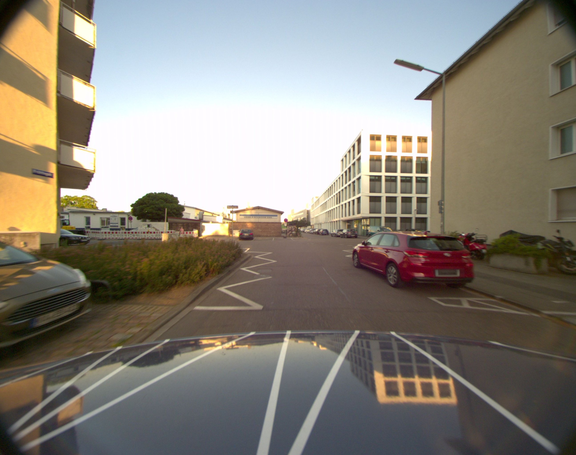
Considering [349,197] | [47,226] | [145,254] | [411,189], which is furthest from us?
[349,197]

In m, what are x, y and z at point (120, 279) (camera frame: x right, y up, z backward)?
(-3.52, -1.03, -4.21)

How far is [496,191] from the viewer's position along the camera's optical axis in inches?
432

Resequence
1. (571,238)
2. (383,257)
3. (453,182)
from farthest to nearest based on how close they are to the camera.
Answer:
(453,182) → (571,238) → (383,257)

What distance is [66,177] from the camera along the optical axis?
9.42 meters

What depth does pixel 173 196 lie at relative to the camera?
3340 cm

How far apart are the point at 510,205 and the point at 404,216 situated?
2463 cm

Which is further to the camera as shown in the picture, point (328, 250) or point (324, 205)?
point (324, 205)

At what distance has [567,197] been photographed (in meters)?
8.54

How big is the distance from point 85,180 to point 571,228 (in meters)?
21.8

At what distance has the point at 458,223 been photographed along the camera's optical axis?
43.2 feet

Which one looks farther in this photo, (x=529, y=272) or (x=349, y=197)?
(x=349, y=197)

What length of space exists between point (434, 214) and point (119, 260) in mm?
18384

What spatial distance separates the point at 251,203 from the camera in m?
36.6

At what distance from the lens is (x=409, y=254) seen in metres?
4.75

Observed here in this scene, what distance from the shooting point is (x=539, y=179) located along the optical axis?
919 centimetres

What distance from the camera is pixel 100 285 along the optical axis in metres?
4.16

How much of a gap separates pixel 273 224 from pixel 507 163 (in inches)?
1010

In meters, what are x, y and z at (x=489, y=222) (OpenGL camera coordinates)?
(11.20, 0.38, -11.34)

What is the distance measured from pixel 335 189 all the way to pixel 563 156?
44.0 metres

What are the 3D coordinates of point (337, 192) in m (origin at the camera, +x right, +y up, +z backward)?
(11.97, 9.25, -49.84)

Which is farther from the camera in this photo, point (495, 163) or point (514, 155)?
point (495, 163)

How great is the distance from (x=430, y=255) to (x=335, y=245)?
1492cm
